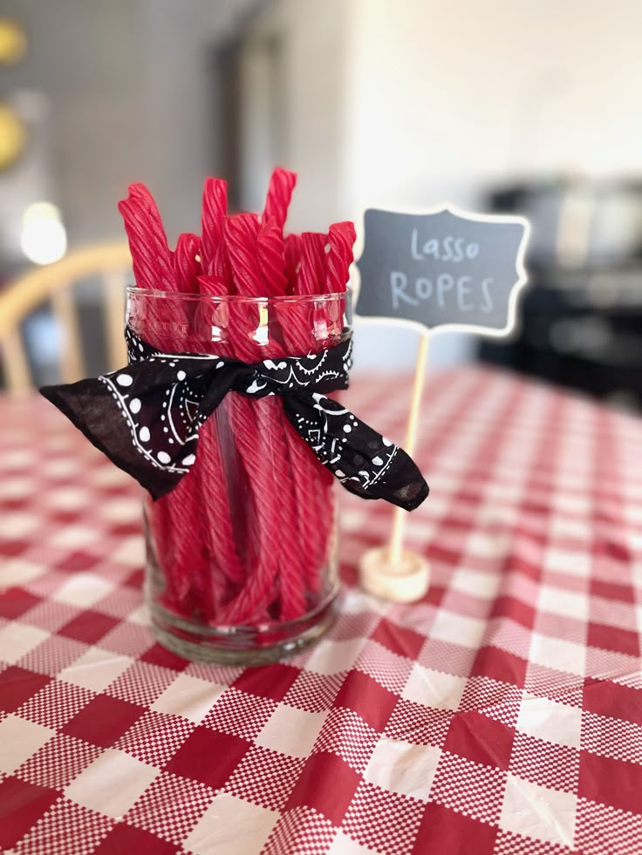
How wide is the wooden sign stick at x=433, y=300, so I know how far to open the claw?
About 0.075m.

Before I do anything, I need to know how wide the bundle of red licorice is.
About 0.088m.

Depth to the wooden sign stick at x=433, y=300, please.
About 0.413m.

